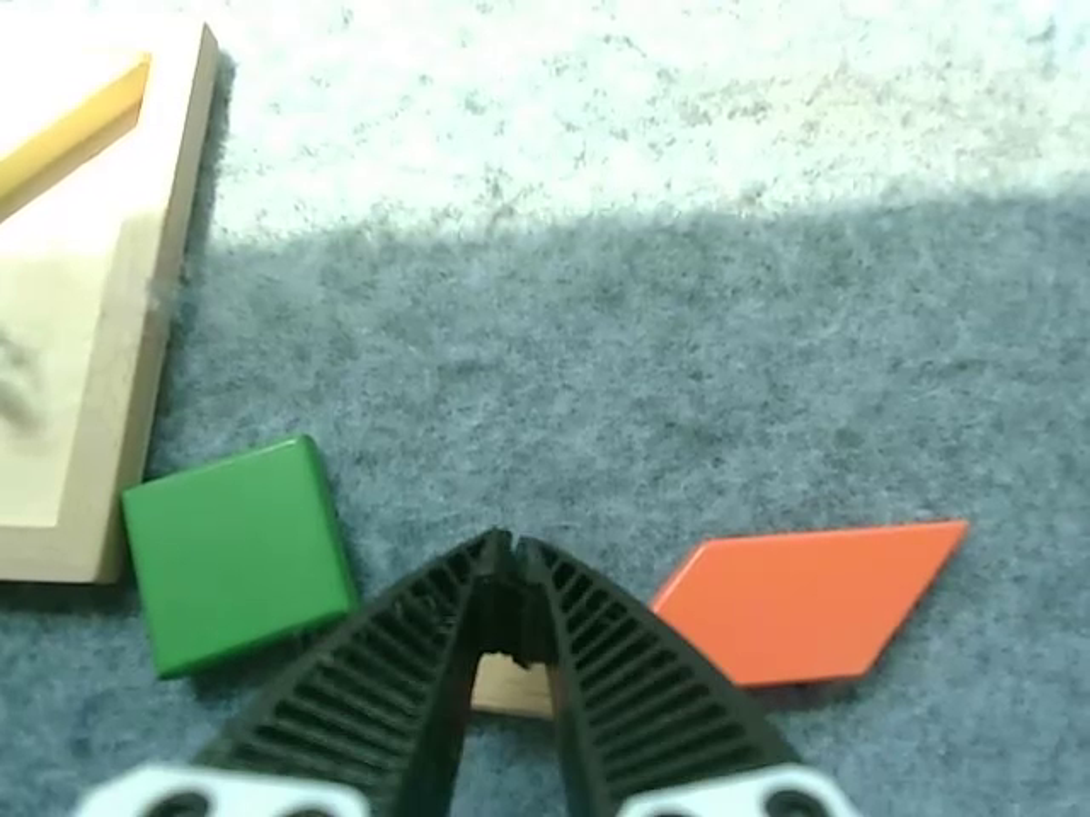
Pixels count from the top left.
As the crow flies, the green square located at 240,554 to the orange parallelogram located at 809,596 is 10.0 cm.
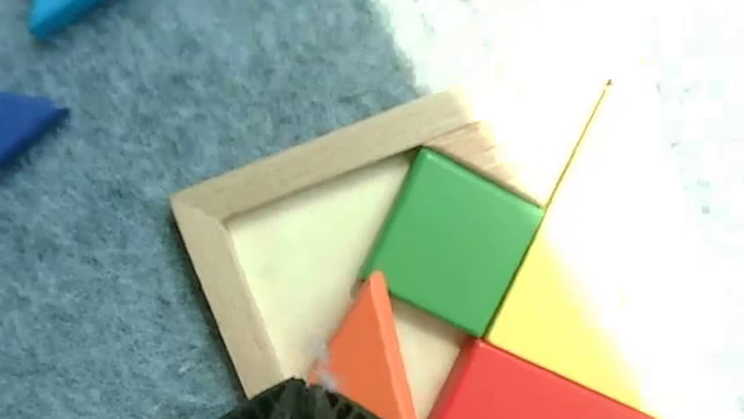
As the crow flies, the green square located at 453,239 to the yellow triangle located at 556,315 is 3.4 cm.
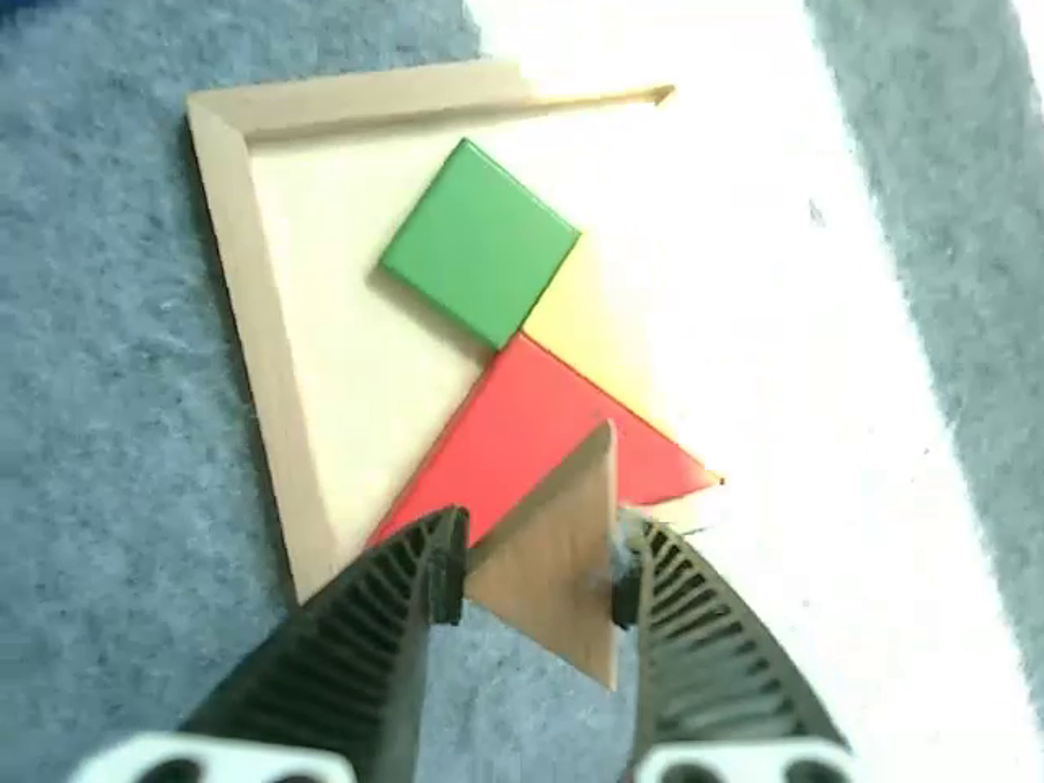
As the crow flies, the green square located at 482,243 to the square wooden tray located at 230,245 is 5.5 cm.
